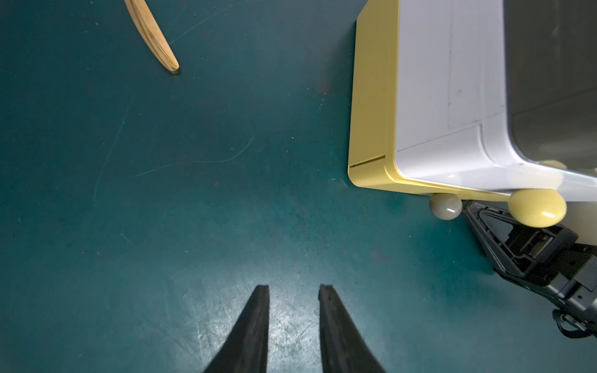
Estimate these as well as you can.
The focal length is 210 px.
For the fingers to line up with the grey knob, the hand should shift 15.7 centimetres to the right.
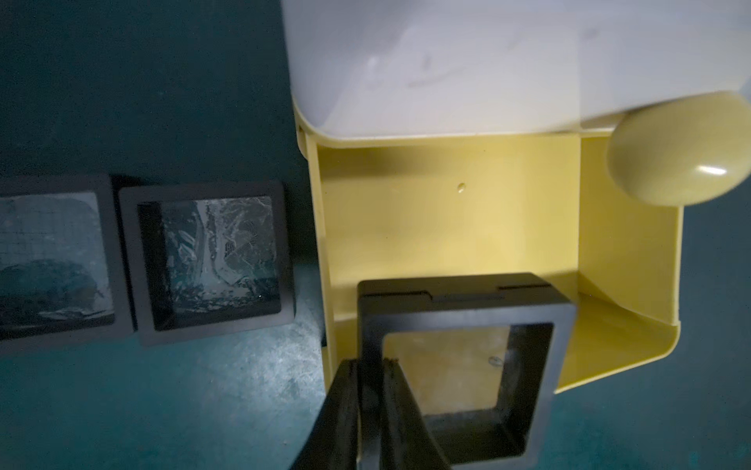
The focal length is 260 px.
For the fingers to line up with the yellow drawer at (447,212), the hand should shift 4.8 centimetres to the right.
